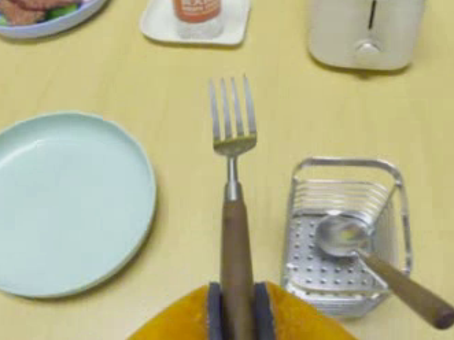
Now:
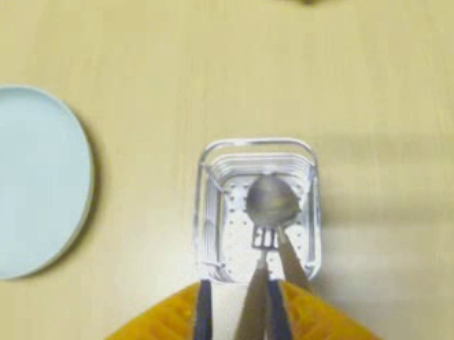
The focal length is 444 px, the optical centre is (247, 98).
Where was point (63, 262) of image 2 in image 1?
[106, 288]
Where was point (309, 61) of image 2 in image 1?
[366, 124]
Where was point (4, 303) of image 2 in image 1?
[18, 330]
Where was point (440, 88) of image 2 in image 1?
out of view
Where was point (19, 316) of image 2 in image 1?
out of view
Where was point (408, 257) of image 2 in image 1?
out of view
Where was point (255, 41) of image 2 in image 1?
[317, 104]
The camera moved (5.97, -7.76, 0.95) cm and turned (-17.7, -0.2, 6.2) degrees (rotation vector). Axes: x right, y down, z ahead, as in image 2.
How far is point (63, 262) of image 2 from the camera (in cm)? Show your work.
Match in image 1: (106, 288)
Lens distortion: too large to triangulate
Estimated depth ≈ 34.2 cm
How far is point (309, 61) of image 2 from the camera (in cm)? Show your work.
Match in image 1: (366, 124)
Lens distortion: too large to triangulate
Estimated depth ≈ 42.0 cm
